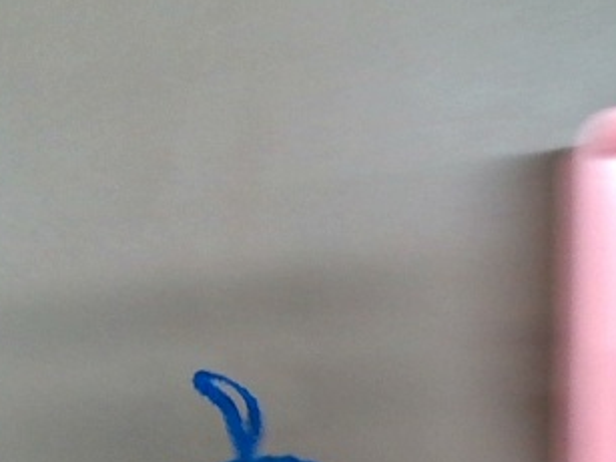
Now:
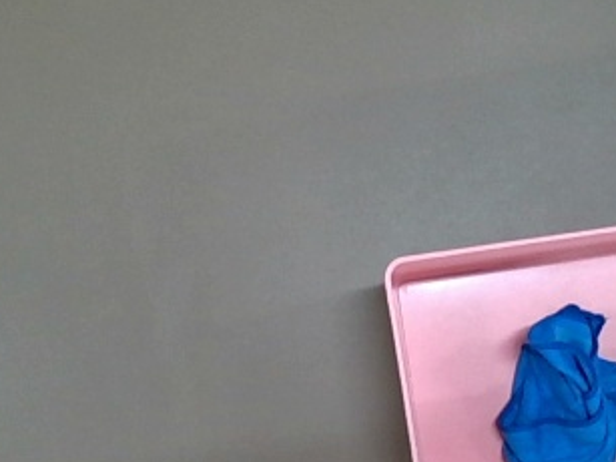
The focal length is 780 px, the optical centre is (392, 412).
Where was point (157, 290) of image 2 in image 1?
[178, 118]
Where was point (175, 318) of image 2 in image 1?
[204, 169]
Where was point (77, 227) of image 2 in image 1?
out of view
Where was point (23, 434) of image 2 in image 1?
out of view
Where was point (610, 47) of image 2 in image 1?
out of view
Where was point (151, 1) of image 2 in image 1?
out of view
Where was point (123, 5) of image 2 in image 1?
out of view
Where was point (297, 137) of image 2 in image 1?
out of view
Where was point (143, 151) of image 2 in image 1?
out of view
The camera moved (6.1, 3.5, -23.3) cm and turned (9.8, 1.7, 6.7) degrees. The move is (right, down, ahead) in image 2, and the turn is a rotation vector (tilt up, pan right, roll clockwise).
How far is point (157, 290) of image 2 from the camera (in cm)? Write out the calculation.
Match in image 1: (178, 118)
Lens distortion: small
With the camera's turn undone = (178, 118) rotated by (-9.8, -1.7, -6.7) degrees = (139, 287)
Parallax in x = 139 − 157 = -18 px
Pixels from centre = 139 − 392 = -253 px
Depth = (focal length × move right − pixels from centre × move ahead) ÷ parallax = (780 × 6.1 − (-253) × (-23.3)) ÷ (-18) = (4758 − 5894.9) ÷ (-18) = -1136.9 ÷ (-18) = 63.2 cm
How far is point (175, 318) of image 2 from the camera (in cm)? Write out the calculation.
Match in image 1: (204, 169)
Lens distortion: small
With the camera's turn undone = (204, 169) rotated by (-9.8, -1.7, -6.7) degrees = (168, 332)
Parallax in y = 332 − 318 = 14 px
Pixels from centre = 332 − 412 = -80 px
Depth = (focal length × move down − pixels from centre × move ahead) ÷ parallax = (780 × 3.5 − (-80) × (-23.3)) ÷ 14 = (2730 − 1864) ÷ 14 = 866 ÷ 14 = 61.9 cm
